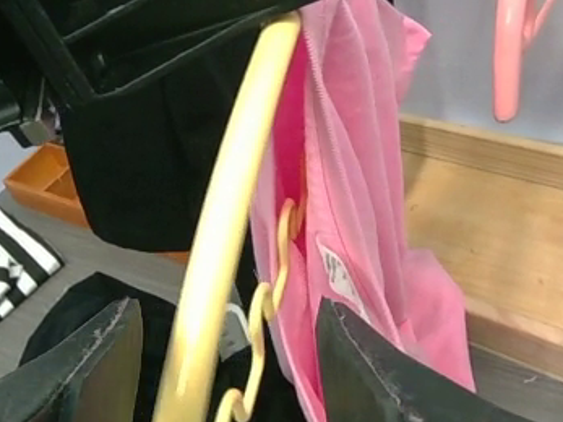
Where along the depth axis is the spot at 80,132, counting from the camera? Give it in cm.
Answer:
44.4
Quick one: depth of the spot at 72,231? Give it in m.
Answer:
0.843
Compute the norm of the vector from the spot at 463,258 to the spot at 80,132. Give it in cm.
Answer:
41.3
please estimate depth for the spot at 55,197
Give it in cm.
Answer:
83.4
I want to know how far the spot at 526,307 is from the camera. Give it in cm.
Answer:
61.5
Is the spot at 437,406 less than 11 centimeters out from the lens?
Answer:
yes
